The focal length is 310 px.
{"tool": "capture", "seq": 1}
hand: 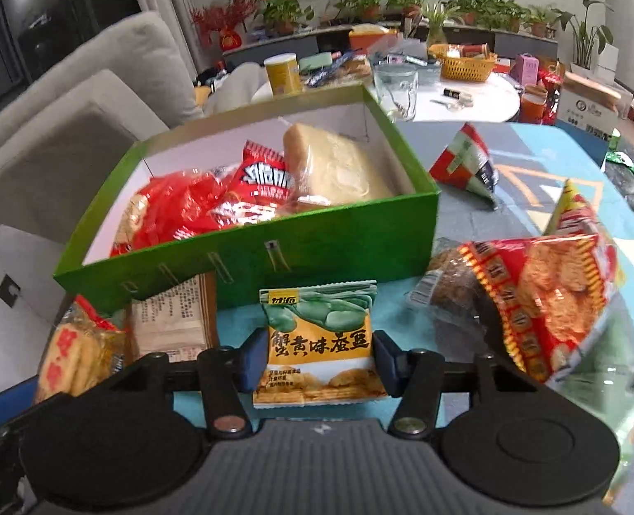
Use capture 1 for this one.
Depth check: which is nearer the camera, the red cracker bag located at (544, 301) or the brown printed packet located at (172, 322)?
the red cracker bag
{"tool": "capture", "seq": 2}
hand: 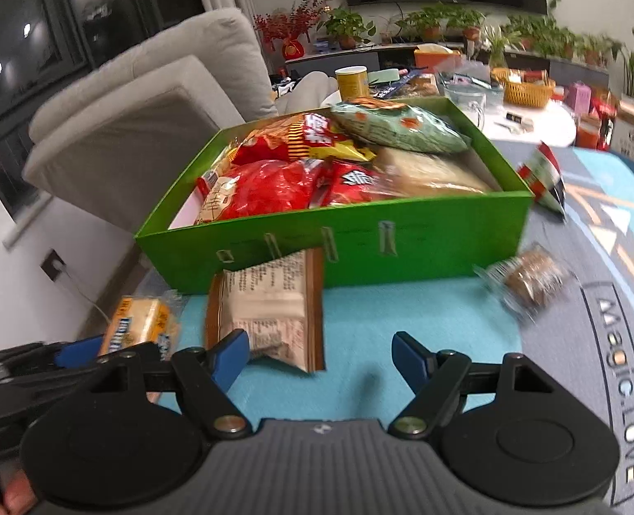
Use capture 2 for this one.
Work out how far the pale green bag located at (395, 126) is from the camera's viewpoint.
0.25 m
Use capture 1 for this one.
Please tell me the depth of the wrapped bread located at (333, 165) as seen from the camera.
0.21 m
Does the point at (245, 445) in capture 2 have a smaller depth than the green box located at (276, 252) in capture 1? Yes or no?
yes
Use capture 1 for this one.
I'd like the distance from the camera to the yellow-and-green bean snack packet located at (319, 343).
0.13 m
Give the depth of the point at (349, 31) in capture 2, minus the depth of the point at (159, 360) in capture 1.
1.61 m
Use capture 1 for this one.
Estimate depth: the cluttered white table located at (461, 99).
0.56 m
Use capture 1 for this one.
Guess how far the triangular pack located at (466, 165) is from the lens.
0.22 m
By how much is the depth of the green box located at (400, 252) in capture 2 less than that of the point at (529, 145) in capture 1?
0.09 m
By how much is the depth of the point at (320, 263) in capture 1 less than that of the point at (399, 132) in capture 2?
0.07 m
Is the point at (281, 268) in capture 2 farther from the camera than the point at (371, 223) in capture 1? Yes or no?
yes
